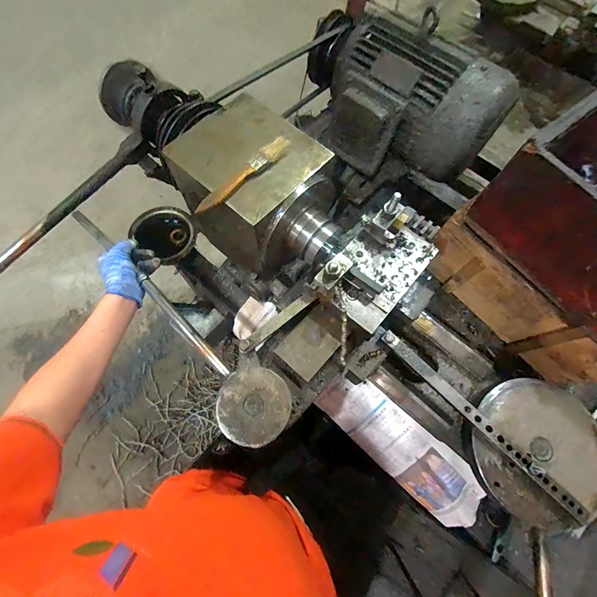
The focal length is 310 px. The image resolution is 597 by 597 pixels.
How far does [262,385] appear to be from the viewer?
424 millimetres

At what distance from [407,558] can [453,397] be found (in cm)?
102.3

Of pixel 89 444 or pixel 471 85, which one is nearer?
pixel 471 85

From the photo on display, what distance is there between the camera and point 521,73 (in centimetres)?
94.1

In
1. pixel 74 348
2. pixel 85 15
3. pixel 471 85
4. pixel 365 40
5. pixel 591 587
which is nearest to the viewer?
pixel 74 348

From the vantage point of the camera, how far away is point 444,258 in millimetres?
621

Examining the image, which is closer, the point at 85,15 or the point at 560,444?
the point at 560,444

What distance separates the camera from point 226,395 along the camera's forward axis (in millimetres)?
417

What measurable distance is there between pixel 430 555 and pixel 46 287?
6.330ft

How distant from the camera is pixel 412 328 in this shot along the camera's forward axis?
53.5 cm

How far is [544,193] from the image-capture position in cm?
40.4

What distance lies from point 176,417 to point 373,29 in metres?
1.309

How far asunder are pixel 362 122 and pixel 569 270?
38.8 cm

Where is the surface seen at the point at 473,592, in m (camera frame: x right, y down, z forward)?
(0.548, 0.924, 0.963)

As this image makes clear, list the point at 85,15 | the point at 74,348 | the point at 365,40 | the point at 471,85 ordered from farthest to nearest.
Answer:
the point at 85,15 → the point at 365,40 → the point at 471,85 → the point at 74,348

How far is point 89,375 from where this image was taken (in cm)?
40.8

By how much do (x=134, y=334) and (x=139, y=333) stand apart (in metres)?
0.018

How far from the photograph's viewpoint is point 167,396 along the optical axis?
4.104ft

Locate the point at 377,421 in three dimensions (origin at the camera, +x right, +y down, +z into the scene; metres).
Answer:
(0.141, 0.219, 0.546)

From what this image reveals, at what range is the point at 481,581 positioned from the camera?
2.971 feet

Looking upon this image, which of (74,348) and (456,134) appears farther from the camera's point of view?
(456,134)

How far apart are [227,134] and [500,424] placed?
56.2cm

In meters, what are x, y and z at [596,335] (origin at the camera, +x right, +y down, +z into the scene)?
(0.443, 0.055, 0.456)
